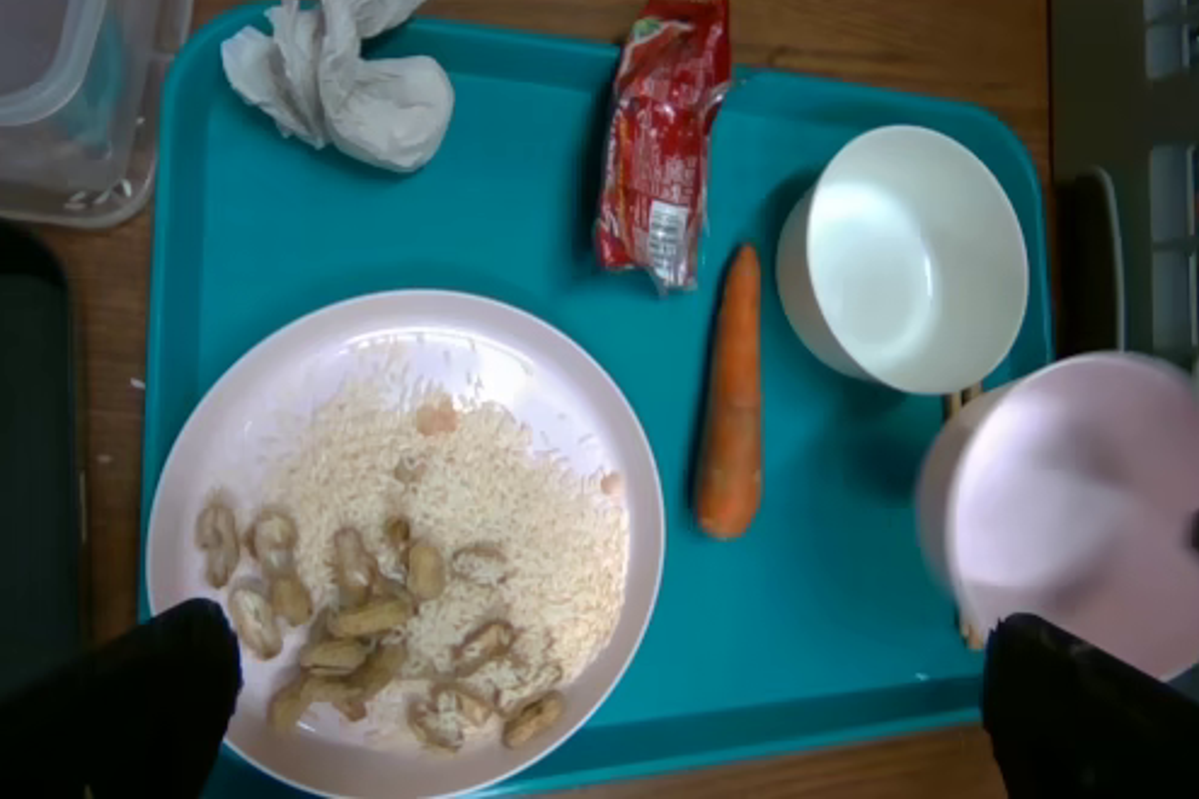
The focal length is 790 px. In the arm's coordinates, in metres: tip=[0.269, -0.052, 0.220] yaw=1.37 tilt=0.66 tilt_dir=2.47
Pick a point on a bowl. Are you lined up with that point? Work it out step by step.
Bowl: pixel (904, 269)
Where the gripper would land, going straight down: (418, 516)
Offset right in the picture ≈ 0.225 m
Offset up in the picture ≈ 0.114 m
Picture right, in the arm's axes = (cos(yaw), sin(yaw)) = (cos(1.37), sin(1.37)) = (0.199, 0.980)
Picture up, in the arm's axes = (-sin(yaw), cos(yaw)) = (-0.980, 0.199)
Move = offset right * picture right + offset up * picture up = 0.225 * (0.199, 0.980) + 0.114 * (-0.980, 0.199) = (-0.067, 0.243) m
New position = tip + move = (0.269, -0.052) + (-0.067, 0.243) = (0.202, 0.191) m
Distance to move = sqrt((-0.067)^2 + 0.243^2) = 0.252 m
Lined up (within 0.02 m)? 0.252 >= 0.02, so no
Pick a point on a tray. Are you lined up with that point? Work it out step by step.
Tray: pixel (800, 654)
Where the gripper would land, going straight down: (418, 516)
Offset right in the picture ≈ 0.174 m
Offset up in the picture ≈ -0.066 m
Picture right, in the arm's axes = (cos(yaw), sin(yaw)) = (cos(1.37), sin(1.37)) = (0.199, 0.980)
Picture up, in the arm's axes = (-sin(yaw), cos(yaw)) = (-0.980, 0.199)
Move = offset right * picture right + offset up * picture up = 0.174 * (0.199, 0.980) + (-0.066) * (-0.980, 0.199) = (0.099, 0.157) m
New position = tip + move = (0.269, -0.052) + (0.099, 0.157) = (0.368, 0.105) m
Distance to move = sqrt(0.099^2 + 0.157^2) = 0.186 m
Lined up (within 0.02 m)? 0.186 >= 0.02, so no
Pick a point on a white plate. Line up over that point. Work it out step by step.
White plate: pixel (468, 340)
Where the gripper would land, going straight down: (418, 516)
Offset right in the picture ≈ 0.017 m
Offset up in the picture ≈ 0.068 m
Picture right, in the arm's axes = (cos(yaw), sin(yaw)) = (cos(1.37), sin(1.37)) = (0.199, 0.980)
Picture up, in the arm's axes = (-sin(yaw), cos(yaw)) = (-0.980, 0.199)
Move = offset right * picture right + offset up * picture up = 0.017 * (0.199, 0.980) + 0.068 * (-0.980, 0.199) = (-0.063, 0.030) m
New position = tip + move = (0.269, -0.052) + (-0.063, 0.030) = (0.206, -0.022) m
Distance to move = sqrt((-0.063)^2 + 0.030^2) = 0.070 m
Lined up before moving (within 0.02 m)? 0.070 >= 0.02, so no
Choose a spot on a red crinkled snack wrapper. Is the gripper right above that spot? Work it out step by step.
Red crinkled snack wrapper: pixel (672, 73)
Where the gripper would land, going straight down: (418, 516)
Offset right in the picture ≈ 0.098 m
Offset up in the picture ≈ 0.188 m
Picture right, in the arm's axes = (cos(yaw), sin(yaw)) = (cos(1.37), sin(1.37)) = (0.199, 0.980)
Picture up, in the arm's axes = (-sin(yaw), cos(yaw)) = (-0.980, 0.199)
Move = offset right * picture right + offset up * picture up = 0.098 * (0.199, 0.980) + 0.188 * (-0.980, 0.199) = (-0.165, 0.133) m
New position = tip + move = (0.269, -0.052) + (-0.165, 0.133) = (0.104, 0.081) m
Distance to move = sqrt((-0.165)^2 + 0.133^2) = 0.212 m
Lined up (within 0.02 m)? 0.212 >= 0.02, so no
